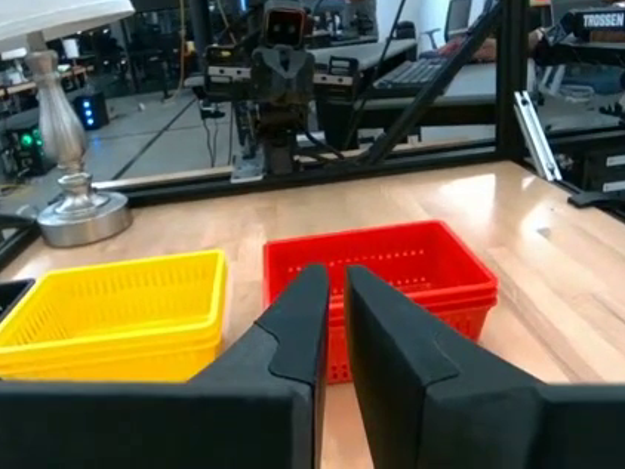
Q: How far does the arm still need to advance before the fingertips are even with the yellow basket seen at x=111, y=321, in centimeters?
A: Roughly 25.4 cm.
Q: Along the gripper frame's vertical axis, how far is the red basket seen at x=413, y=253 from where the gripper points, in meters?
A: You'd move 0.120 m down.
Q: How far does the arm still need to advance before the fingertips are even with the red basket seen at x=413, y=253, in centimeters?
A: Roughly 27.1 cm.
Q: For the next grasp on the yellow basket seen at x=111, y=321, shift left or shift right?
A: Left, judging by the image.
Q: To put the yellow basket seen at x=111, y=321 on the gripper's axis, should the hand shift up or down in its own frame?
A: It's down.
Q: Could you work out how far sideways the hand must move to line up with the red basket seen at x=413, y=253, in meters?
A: Looks like 0.095 m to the right.
